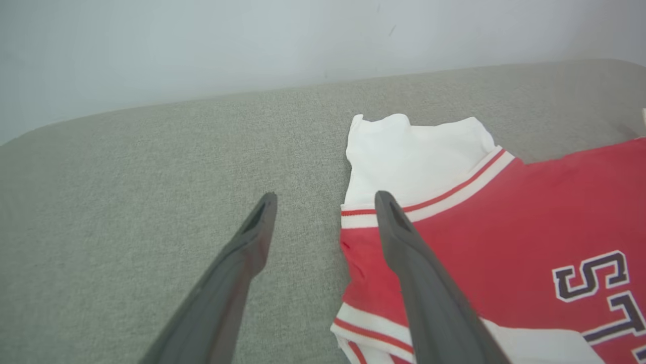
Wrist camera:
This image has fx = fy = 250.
Can you see whether the spot at pixel (65, 42) or the spot at pixel (88, 162) is farther from the camera? Use a full sentence.
Answer: Of the spot at pixel (65, 42) and the spot at pixel (88, 162), the one sitting further away is the spot at pixel (65, 42).
Who is nearer to the camera, the spot at pixel (75, 62) or the spot at pixel (459, 94)? Use a full sentence.
Answer: The nearer to the camera, of the spot at pixel (75, 62) and the spot at pixel (459, 94), is the spot at pixel (459, 94).
What's the range from the camera to the spot at pixel (57, 158)? A rough figure will do. Use a full sentence.
Answer: Relative to the camera, the spot at pixel (57, 158) sits at a depth of 234 mm.
From the camera's viewpoint, is the spot at pixel (367, 345) closer in than the spot at pixel (521, 105)? (Y/N)
Answer: Y
